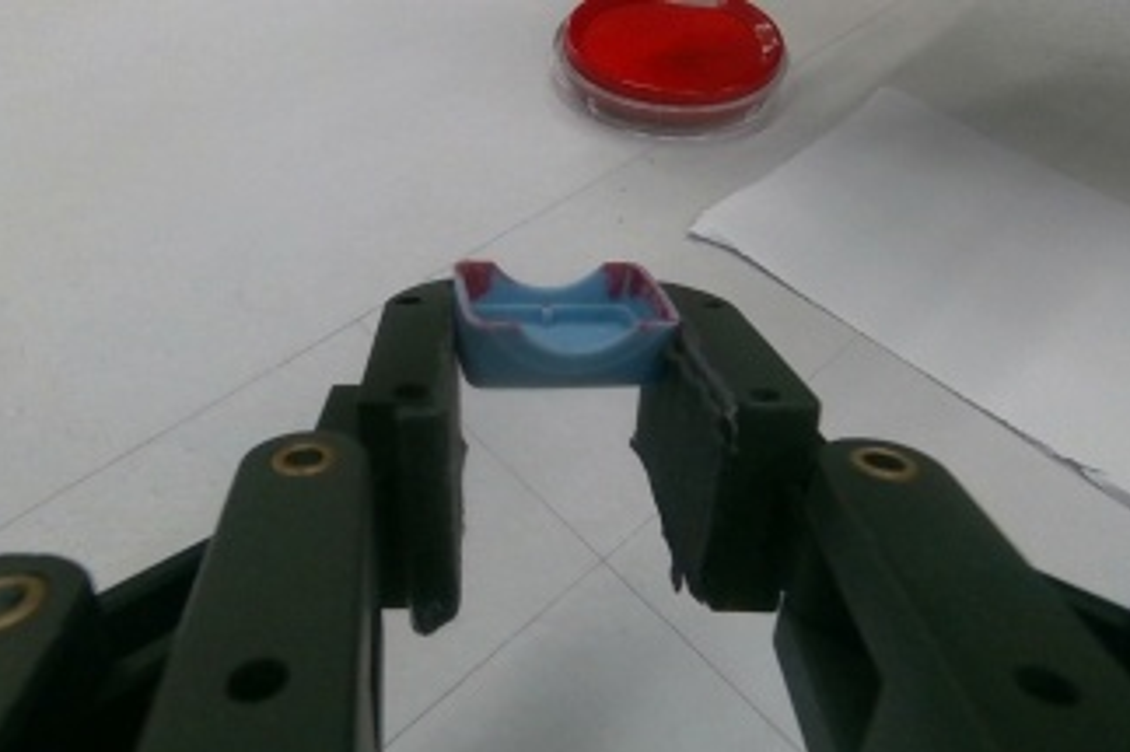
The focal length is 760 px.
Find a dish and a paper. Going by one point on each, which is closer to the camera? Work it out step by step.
Dish: pixel (669, 54), depth ≈ 25.7 cm
Paper: pixel (1009, 299), depth ≈ 20.7 cm
Depths: 20.7 < 25.7
Answer: paper
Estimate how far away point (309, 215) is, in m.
0.226
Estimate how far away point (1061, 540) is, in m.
0.163
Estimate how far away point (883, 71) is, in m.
0.273
